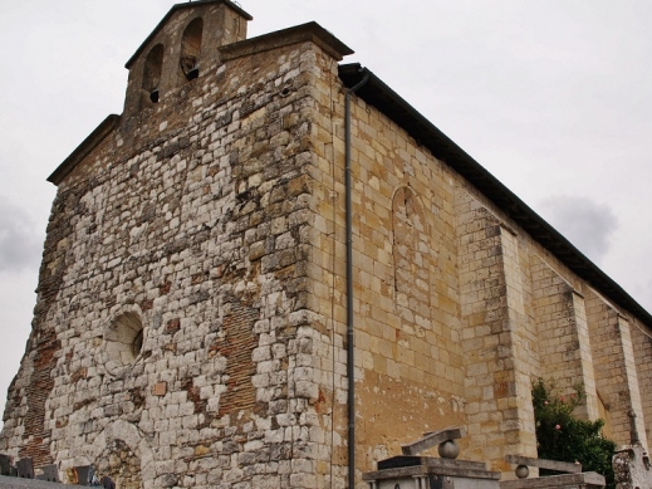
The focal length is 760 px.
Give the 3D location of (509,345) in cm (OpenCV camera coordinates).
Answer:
(293, 161, 1214)

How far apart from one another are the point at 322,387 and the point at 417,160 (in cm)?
524

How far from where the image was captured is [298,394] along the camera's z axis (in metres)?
9.25

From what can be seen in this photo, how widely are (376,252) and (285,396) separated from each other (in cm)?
288

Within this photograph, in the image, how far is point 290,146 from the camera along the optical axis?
35.2 ft

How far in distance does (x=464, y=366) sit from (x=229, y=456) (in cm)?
457

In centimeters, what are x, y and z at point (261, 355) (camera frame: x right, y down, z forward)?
(-83, 143, 983)

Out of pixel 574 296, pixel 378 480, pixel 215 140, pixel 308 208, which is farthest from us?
pixel 574 296

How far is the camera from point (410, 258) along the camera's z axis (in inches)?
478

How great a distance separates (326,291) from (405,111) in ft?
13.2

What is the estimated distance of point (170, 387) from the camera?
10841 millimetres

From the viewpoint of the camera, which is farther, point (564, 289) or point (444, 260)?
point (564, 289)

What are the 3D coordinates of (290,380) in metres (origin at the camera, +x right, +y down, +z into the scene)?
(-0.43, 1.67, 9.37)

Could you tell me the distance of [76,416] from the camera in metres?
12.3

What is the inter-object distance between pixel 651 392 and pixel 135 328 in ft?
48.7

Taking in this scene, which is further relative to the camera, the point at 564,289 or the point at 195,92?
the point at 564,289

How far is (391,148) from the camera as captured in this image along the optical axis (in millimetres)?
12511

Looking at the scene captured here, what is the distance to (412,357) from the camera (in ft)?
37.1

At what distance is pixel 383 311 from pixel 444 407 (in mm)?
1958

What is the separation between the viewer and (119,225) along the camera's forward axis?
13.2m

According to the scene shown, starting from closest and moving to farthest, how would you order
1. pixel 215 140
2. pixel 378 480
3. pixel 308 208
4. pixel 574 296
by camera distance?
1. pixel 378 480
2. pixel 308 208
3. pixel 215 140
4. pixel 574 296

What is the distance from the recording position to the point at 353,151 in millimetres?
11488

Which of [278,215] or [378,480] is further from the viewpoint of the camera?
[278,215]
